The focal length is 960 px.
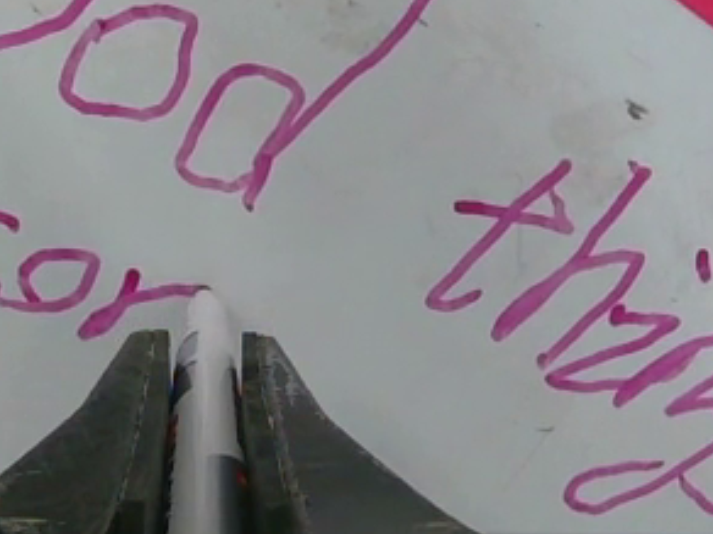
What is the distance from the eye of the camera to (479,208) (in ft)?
0.564

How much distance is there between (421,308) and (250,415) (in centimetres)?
7.1

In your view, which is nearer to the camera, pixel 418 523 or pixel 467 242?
pixel 418 523

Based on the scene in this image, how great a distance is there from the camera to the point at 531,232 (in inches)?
6.84

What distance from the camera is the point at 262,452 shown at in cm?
10.0

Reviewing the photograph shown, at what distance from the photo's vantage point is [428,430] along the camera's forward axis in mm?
186

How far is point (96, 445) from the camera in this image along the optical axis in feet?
0.309

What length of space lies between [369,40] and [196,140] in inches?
1.34

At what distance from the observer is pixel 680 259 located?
0.177m

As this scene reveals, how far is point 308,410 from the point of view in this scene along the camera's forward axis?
0.112 metres

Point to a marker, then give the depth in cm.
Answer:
(199,481), 10.4 cm

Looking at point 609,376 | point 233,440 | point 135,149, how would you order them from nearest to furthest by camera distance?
point 233,440, point 135,149, point 609,376

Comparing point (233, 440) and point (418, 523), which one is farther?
point (233, 440)

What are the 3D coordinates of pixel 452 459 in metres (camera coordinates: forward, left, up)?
(0.189, -0.018, -0.037)

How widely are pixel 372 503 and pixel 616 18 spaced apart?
10.3 cm

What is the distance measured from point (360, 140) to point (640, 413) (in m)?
0.074

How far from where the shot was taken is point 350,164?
0.551 feet

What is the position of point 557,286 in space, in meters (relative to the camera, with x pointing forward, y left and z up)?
(0.178, -0.035, -0.003)
